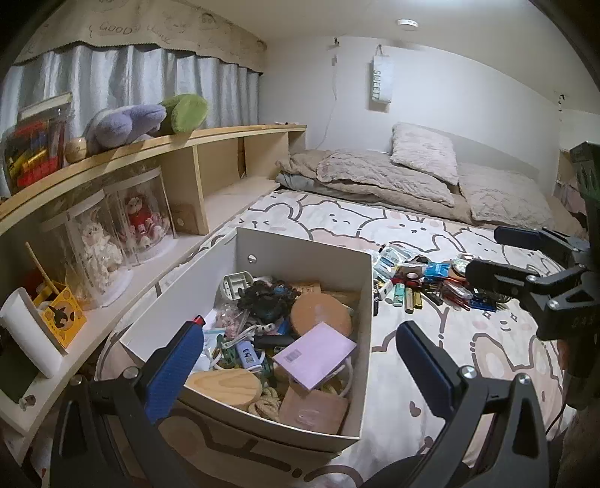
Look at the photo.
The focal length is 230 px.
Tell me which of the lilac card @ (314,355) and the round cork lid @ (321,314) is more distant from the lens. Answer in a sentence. Seen from the camera, of the lilac card @ (314,355) and the round cork lid @ (321,314) the further one is the round cork lid.
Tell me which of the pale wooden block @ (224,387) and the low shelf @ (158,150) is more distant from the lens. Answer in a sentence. Seen from the camera, of the pale wooden block @ (224,387) and the low shelf @ (158,150) the further one is the low shelf.
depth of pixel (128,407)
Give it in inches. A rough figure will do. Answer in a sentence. The distance between the lens and pixel (128,407) is 2 inches.
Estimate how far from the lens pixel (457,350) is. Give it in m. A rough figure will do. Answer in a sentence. In this image, the depth of pixel (457,350) is roughly 0.33 meters.
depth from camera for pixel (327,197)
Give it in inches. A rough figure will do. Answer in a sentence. Pixel (327,197) sits 39 inches from the camera.
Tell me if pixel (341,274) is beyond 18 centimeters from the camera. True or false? True.
